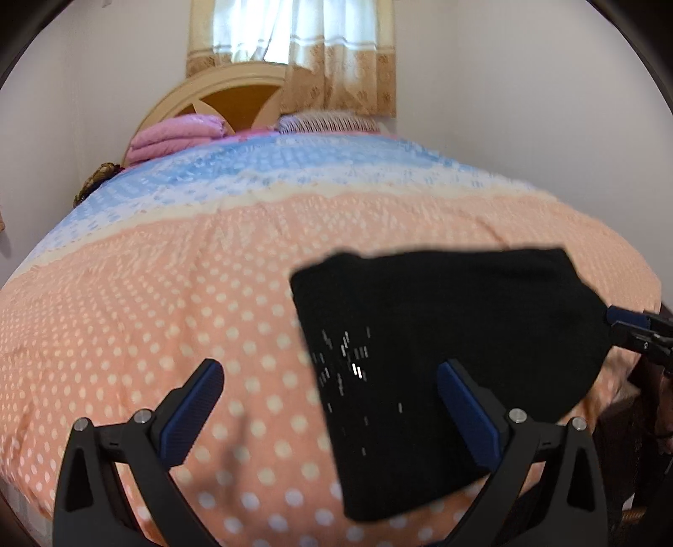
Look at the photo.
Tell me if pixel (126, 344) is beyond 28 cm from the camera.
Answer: No.
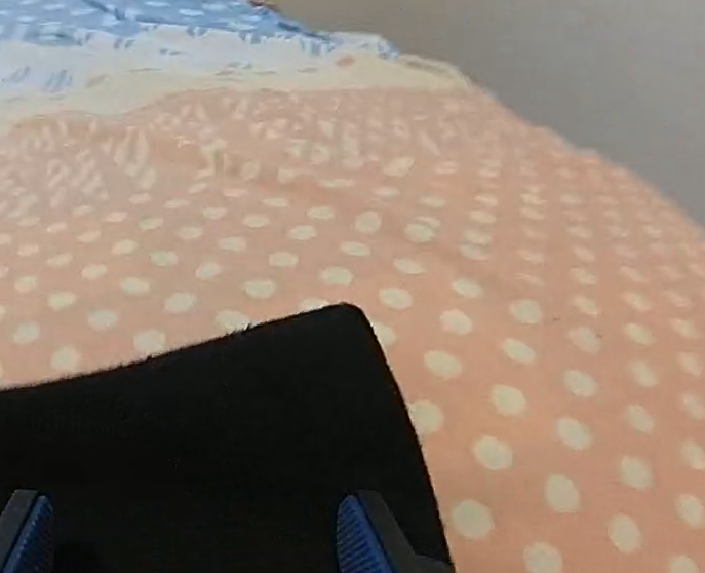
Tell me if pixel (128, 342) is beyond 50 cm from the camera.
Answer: No.
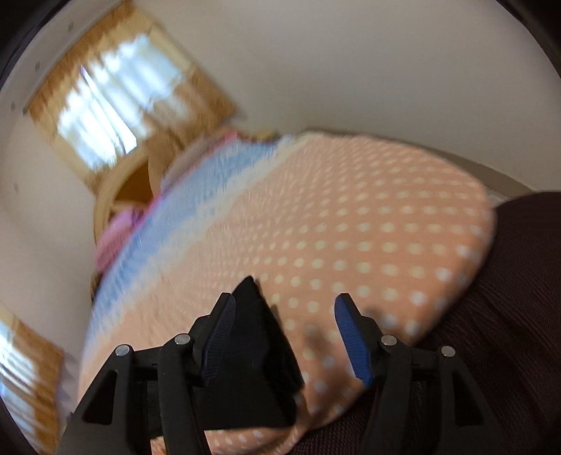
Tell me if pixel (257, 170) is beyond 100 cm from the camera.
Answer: No.
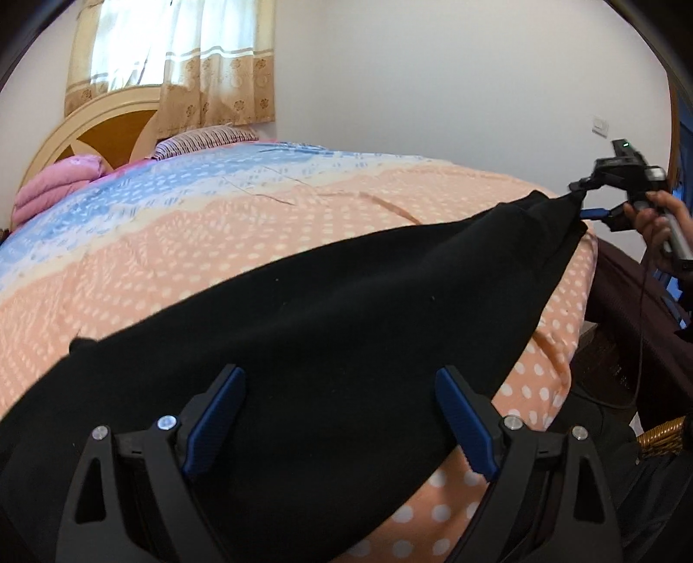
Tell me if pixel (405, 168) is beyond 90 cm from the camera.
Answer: No.
